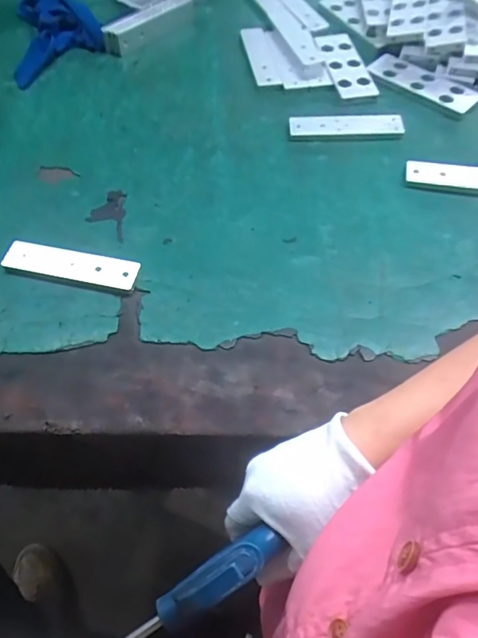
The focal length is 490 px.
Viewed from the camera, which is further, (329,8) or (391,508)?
(329,8)

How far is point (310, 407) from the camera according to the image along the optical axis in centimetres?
47.1

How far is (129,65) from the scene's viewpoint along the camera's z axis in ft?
2.472

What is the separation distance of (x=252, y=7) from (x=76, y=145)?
1.417 ft

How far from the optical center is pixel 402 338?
0.520m

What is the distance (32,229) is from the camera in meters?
0.580

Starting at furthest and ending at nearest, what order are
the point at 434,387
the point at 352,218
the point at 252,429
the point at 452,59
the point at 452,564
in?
1. the point at 452,59
2. the point at 352,218
3. the point at 252,429
4. the point at 434,387
5. the point at 452,564

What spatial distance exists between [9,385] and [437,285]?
0.467 meters

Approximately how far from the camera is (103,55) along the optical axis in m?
0.761

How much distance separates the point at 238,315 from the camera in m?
0.527

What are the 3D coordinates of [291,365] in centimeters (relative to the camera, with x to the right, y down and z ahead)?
(5.3, 4.7, 49.7)

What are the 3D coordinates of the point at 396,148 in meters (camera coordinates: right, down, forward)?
(0.209, -0.227, 0.663)

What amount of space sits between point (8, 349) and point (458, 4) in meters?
0.790

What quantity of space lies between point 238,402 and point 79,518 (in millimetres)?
740

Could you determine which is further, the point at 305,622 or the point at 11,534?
the point at 11,534

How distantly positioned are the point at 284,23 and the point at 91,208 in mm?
482

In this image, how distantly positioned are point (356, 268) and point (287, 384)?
17.1cm

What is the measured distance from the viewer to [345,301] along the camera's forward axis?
1.780 feet

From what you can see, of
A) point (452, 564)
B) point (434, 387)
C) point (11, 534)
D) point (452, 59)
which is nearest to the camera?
point (452, 564)

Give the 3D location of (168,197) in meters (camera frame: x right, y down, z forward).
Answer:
(-0.089, -0.153, 0.617)

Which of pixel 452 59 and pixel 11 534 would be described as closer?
pixel 452 59

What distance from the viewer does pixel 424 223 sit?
0.596m

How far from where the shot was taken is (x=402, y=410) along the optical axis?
1.044 ft
